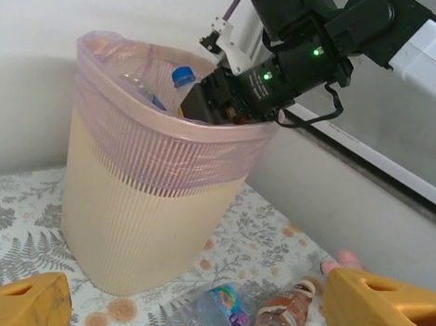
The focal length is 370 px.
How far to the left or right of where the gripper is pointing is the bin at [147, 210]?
Left 5.5 centimetres
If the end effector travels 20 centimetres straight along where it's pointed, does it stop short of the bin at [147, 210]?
Yep
